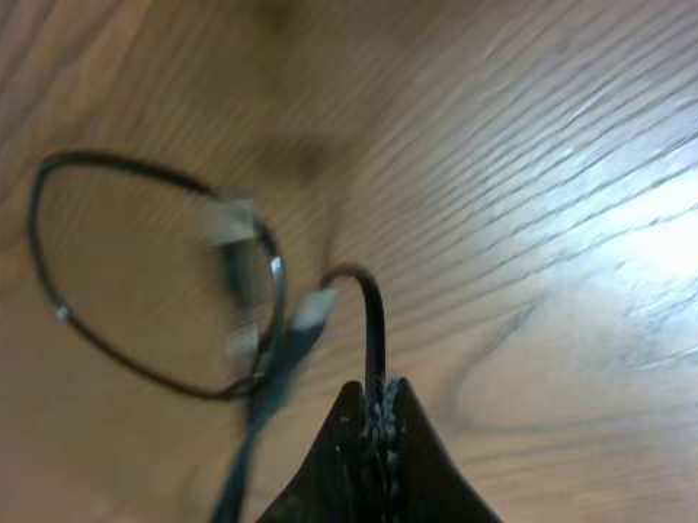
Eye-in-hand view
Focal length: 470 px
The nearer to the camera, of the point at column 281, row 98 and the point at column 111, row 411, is the point at column 281, row 98.
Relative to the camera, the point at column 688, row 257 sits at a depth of 0.16 metres.
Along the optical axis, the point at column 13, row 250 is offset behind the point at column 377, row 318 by 0.06 metres.
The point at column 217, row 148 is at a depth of 0.19 metres.
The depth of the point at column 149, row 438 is 0.37 metres.
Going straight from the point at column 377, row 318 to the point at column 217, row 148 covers 0.10 metres.
